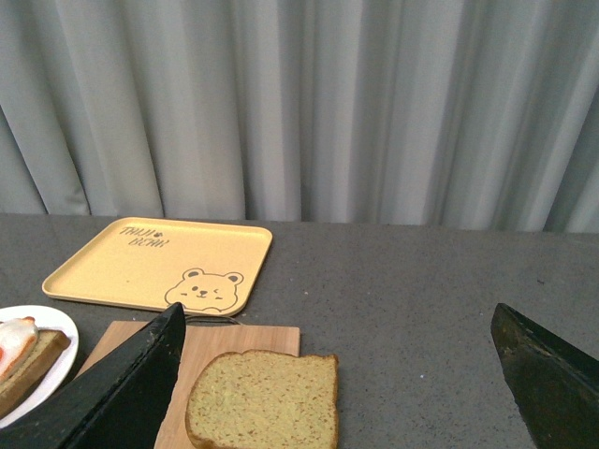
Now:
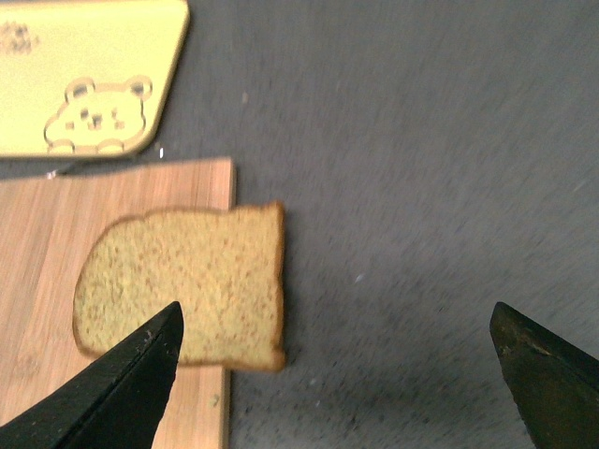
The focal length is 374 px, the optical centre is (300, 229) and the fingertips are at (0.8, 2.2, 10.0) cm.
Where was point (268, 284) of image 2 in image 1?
[328, 406]
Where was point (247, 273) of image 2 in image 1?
[314, 397]
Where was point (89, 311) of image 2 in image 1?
[199, 410]
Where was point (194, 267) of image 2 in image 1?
[277, 389]
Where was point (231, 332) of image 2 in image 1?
[302, 436]
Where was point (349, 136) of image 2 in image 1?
[377, 325]
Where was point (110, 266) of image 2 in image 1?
[217, 382]
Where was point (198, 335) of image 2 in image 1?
[278, 435]
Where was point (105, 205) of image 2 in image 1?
[209, 345]
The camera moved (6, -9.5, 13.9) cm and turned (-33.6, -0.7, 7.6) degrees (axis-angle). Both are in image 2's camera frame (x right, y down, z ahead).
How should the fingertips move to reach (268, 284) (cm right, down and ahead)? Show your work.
Match in image 1: (328, 406)
Lens distortion: small
Without the rotation = (328, 406) rotated by (33.6, 0.7, -7.6) degrees = (337, 170)
Shift in y = 170 - 284 = -114 px
Pixels from centre = 170 - 229 = -59 px
Depth = (focal length · move down - pixels from centre · move ahead) / shift = (374 · (-9.5) - (-59) · 13.9) / (-114) = (-3553 - (-820.1)) / (-114) = -2732.9 / (-114) = 24.0 cm
Right of the camera = (x - centre x) · depth / focal length = (268 - 300) · 24.0 / 374 = -2.1 cm
Down from the camera = (y - centre y) · depth / focal length = (284 - 229) · 24.0 / 374 = 3.5 cm
Offset = (right, down, depth) - fingertips = (-2.1, 3.5, 24.0) - (0.8, 2.2, 10.0) = (-2.9, 1.3, 14.0) cm
Between the fingers? no
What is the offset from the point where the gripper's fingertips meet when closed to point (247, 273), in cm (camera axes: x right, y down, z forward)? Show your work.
Match in image 1: (314, 397)
Lens distortion: small
Without the rotation = (314, 397) rotated by (33.6, 0.7, -7.6) degrees = (324, 164)
Shift in y = 164 - 273 = -109 px
Pixels from centre = 164 - 229 = -65 px
Depth = (focal length · move down - pixels from centre · move ahead) / shift = (374 · (-9.5) - (-65) · 13.9) / (-109) = (-3553 - (-903.5)) / (-109) = -2649.5 / (-109) = 24.3 cm
Right of the camera = (x - centre x) · depth / focal length = (247 - 300) · 24.3 / 374 = -3.4 cm
Down from the camera = (y - centre y) · depth / focal length = (273 - 229) · 24.3 / 374 = 2.9 cm
Offset = (right, down, depth) - fingertips = (-3.4, 2.9, 24.3) - (0.8, 2.2, 10.0) = (-4.2, 0.7, 14.3) cm
Between the fingers? no
